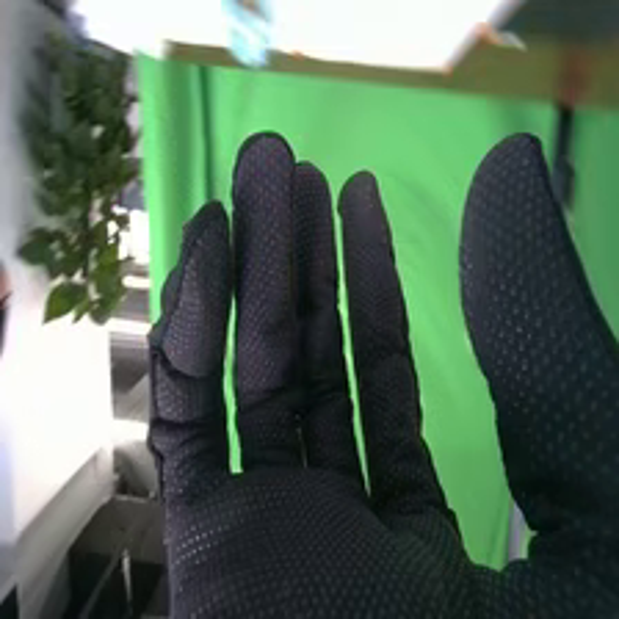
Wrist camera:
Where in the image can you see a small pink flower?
Can't see any small pink flower.
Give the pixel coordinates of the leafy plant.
(84,167)
